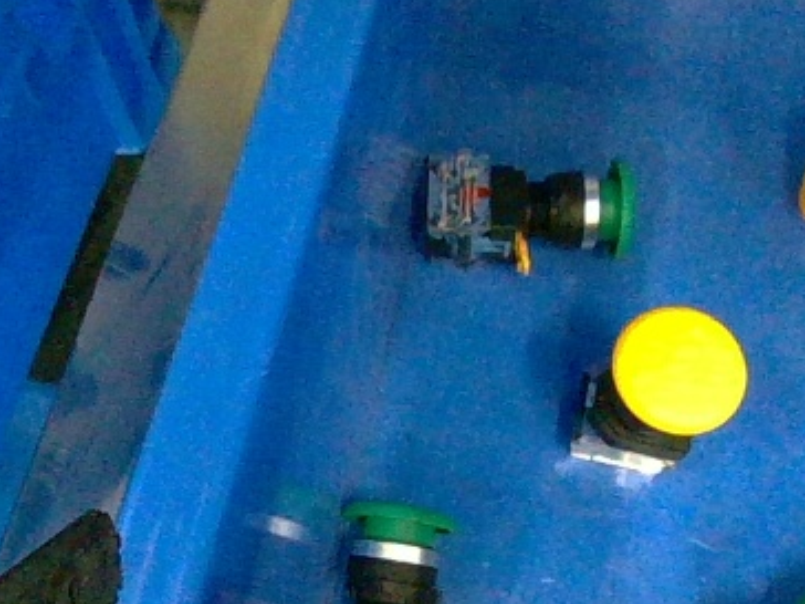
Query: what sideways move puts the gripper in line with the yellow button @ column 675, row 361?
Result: 6.6 centimeters to the right
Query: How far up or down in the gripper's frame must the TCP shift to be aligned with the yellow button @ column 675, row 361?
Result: 4.9 centimeters down
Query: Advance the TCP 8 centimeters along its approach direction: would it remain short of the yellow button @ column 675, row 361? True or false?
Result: true
